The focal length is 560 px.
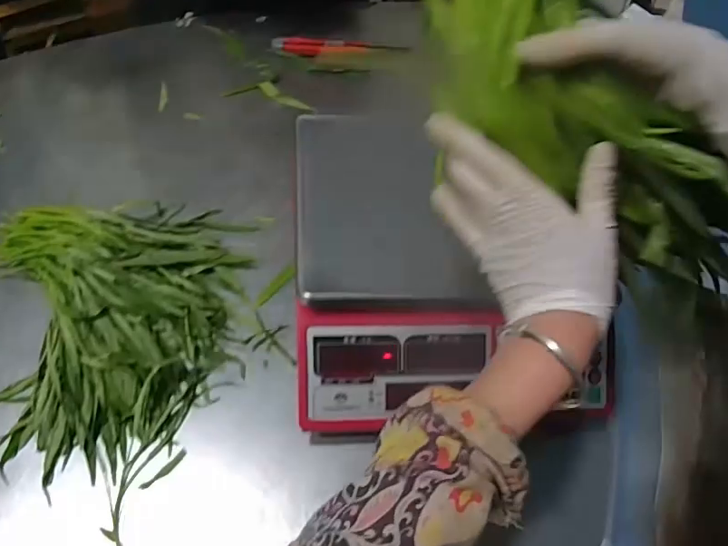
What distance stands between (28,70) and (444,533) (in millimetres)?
918

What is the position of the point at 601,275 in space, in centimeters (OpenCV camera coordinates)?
(13.0, -0.2, 28.5)

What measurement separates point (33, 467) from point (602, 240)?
0.505 metres

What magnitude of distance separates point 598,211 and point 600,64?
0.265 ft

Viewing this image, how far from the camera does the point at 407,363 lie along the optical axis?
0.466 m

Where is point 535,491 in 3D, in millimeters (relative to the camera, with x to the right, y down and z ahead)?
(163, 193, 465)

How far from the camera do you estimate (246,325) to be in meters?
0.545

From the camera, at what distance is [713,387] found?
21.33 inches

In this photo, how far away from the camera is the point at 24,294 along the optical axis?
0.535 meters

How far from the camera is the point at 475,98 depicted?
0.298 meters

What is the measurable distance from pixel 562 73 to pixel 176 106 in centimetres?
58.6

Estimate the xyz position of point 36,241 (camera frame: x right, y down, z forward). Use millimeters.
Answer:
(-335, -41, 504)

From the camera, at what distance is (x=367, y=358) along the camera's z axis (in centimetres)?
46.0

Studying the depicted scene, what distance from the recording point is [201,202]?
61.9 centimetres

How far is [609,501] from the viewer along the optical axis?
0.468m

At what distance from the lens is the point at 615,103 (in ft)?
0.915
